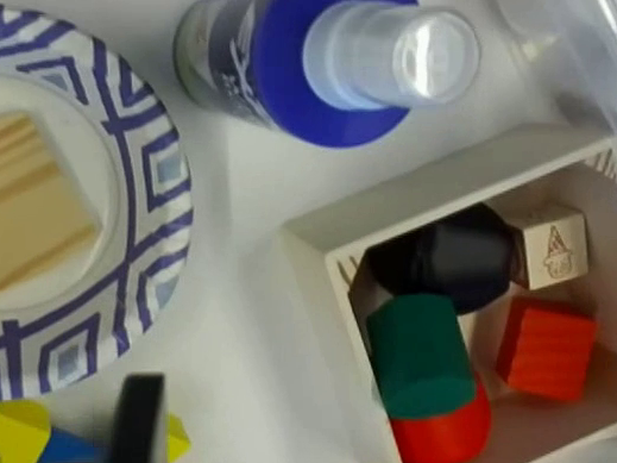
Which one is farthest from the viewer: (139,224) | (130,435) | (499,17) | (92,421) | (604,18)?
(499,17)

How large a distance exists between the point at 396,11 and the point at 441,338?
0.573 ft

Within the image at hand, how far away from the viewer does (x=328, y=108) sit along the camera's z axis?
24.8cm

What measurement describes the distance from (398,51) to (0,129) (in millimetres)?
195

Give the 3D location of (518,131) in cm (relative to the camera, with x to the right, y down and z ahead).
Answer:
(9.6, -4.5, 42.0)

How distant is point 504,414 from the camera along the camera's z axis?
422 millimetres

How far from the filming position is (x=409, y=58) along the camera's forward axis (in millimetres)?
207

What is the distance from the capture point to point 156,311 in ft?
1.110

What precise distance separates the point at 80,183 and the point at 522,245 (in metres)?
0.199

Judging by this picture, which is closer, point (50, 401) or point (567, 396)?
point (50, 401)

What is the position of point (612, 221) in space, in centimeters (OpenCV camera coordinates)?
(13.1, -0.3, 39.3)

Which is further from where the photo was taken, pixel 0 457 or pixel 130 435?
pixel 0 457

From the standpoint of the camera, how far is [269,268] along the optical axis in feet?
1.311

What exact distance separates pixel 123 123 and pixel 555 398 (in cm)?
24.0

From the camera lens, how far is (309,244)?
360mm

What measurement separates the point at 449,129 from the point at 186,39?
13.8 centimetres

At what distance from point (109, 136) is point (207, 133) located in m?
0.046

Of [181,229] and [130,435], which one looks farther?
[181,229]

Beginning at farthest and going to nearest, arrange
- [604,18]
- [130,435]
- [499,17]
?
[499,17] > [604,18] > [130,435]

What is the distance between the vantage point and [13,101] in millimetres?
345

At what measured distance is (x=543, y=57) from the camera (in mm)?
401

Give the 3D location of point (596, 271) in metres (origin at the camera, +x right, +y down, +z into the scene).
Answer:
(0.132, 0.020, 0.417)

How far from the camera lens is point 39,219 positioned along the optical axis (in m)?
0.349
